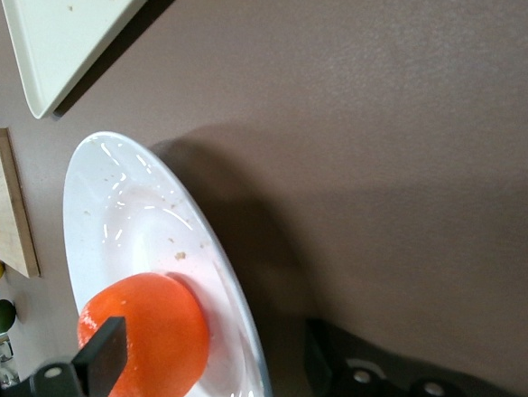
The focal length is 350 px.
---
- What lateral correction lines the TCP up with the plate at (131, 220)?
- left: 63 mm
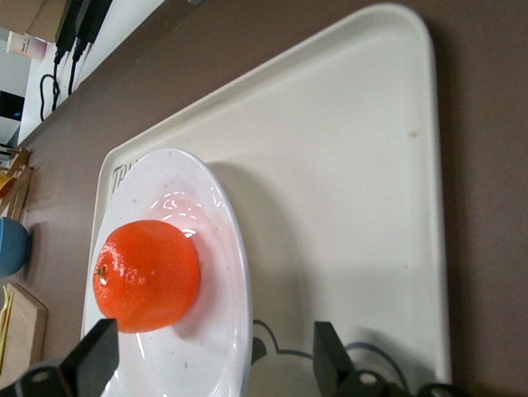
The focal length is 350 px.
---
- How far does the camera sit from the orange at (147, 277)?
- 210 mm
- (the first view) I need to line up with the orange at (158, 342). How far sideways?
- left: 30 mm
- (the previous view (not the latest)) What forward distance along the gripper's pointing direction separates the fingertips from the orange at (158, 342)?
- 6 mm
